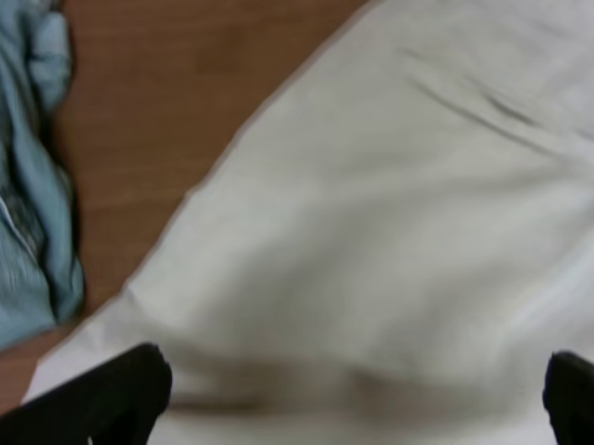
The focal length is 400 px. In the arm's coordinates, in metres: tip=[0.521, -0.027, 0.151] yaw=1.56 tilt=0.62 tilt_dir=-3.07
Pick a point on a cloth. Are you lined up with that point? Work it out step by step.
Cloth: at (467, 211)
Spot straight below the gripper: (369, 318)
Gap right in the image: about 0.062 m
Gap up in the image: about 0.067 m
Image right, in the arm's axes = (cos(yaw), sin(yaw)) = (cos(1.56), sin(1.56)) = (0.011, 1.000)
Image up, in the arm's axes = (-sin(yaw), cos(yaw)) = (-1.000, 0.011)
Move = gap right * image right + gap up * image up = 0.062 * (0.011, 1.000) + 0.067 * (-1.000, 0.011) = (-0.066, 0.063) m
Goal = tip + move = (0.521, -0.027) + (-0.066, 0.063) = (0.455, 0.036) m
Length of the move = sqrt((-0.066)^2 + 0.063^2) = 0.091 m
Lined up (within 0.02 m)? 0.091 >= 0.02, so no
